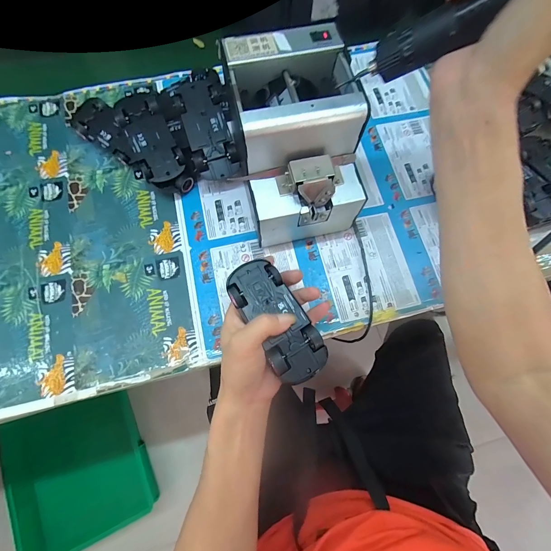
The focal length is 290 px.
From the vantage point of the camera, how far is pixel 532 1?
18.6 cm

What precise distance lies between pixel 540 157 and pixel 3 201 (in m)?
0.75

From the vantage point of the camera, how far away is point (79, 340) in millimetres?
344

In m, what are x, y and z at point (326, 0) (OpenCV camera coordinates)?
(0.082, -0.439, 0.464)

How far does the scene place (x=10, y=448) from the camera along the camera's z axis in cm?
85.2

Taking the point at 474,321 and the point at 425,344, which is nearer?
the point at 474,321

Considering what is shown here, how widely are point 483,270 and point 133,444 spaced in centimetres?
104.5

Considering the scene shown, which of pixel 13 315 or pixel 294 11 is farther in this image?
pixel 294 11

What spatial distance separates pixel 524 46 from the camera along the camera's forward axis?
19.8cm

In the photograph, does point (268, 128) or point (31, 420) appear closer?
point (268, 128)

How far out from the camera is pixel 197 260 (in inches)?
14.88

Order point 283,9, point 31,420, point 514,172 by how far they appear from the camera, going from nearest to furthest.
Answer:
point 514,172 < point 283,9 < point 31,420

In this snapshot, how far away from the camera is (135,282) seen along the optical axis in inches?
14.40

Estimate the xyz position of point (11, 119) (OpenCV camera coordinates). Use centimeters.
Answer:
(-38.9, -22.9, 42.8)

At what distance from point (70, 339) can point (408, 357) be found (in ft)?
1.69

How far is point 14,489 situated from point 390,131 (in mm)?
1335

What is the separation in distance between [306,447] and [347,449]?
62mm

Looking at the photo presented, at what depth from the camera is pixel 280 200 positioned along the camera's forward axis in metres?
0.32

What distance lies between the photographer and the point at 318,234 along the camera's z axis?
0.40m

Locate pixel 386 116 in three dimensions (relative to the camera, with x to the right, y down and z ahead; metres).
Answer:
(0.175, -0.252, 0.460)

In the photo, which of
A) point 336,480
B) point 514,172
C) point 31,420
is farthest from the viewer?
point 31,420

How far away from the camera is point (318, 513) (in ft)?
1.24

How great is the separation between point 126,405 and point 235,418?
0.85 meters
